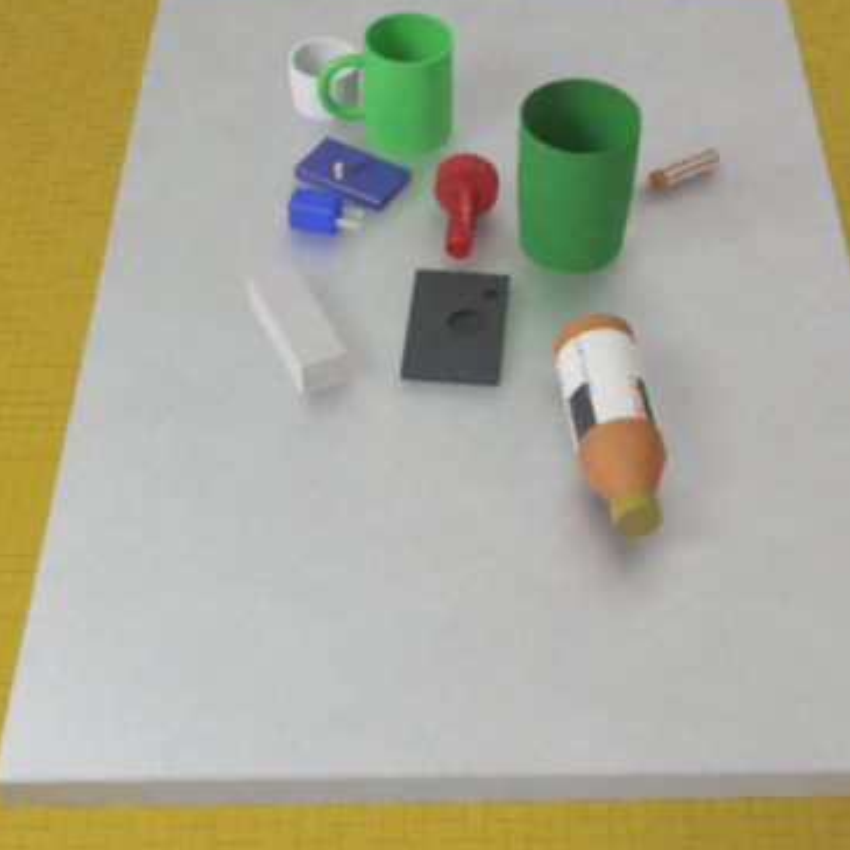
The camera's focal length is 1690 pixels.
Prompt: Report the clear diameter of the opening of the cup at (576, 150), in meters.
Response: 0.084 metres

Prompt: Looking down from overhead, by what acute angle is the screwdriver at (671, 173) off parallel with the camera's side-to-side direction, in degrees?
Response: 31°

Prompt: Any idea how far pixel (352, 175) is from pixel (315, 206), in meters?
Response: 0.059 metres

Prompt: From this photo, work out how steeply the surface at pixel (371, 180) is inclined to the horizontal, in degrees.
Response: 6°

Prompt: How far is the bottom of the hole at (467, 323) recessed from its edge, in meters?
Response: 0.006 metres

